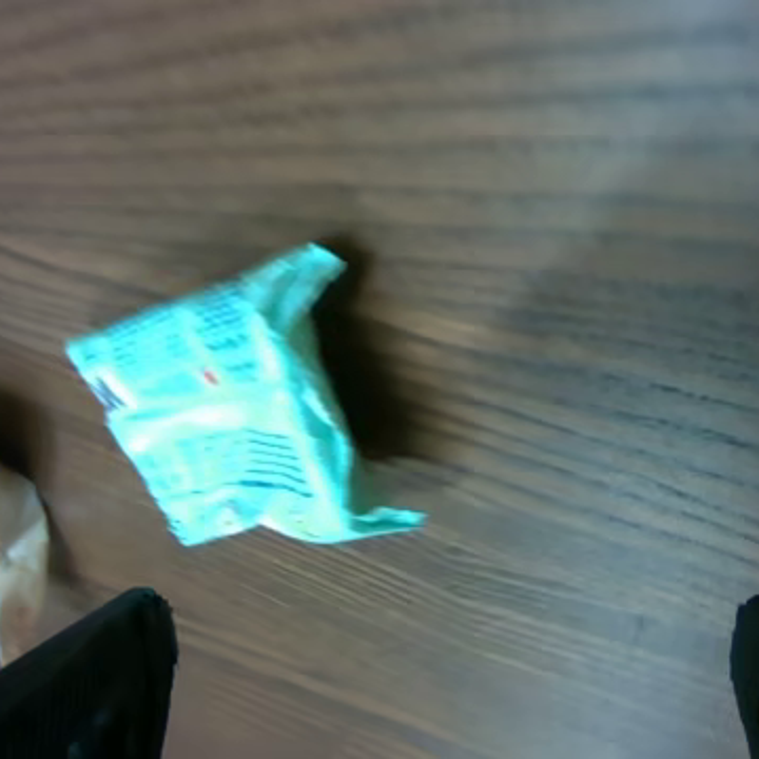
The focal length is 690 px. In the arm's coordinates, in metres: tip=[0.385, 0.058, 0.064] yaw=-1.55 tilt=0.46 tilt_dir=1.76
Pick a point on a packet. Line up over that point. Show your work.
Packet: pixel (205, 378)
Where the gripper would land: (612, 394)
Gap right in the image: about -0.095 m
Gap up in the image: about -0.006 m, ignoring height (the point only appears above the landing spot because of the viewpoint)
Image right, in the arm's axes = (cos(yaw), sin(yaw)) = (cos(-1.55), sin(-1.55)) = (0.021, -1.000)
Image up, in the arm's axes = (-sin(yaw), cos(yaw)) = (1.000, 0.021)
Move = gap right * image right + gap up * image up = -0.095 * (0.021, -1.000) + (-0.006) * (1.000, 0.021) = (-0.008, 0.095) m
Goal = tip + move = (0.385, 0.058) + (-0.008, 0.095) = (0.377, 0.153) m
Length of the move = sqrt((-0.008)^2 + 0.095^2) = 0.095 m
Lined up before the move (within 0.02 m)? 0.095 >= 0.02, so no
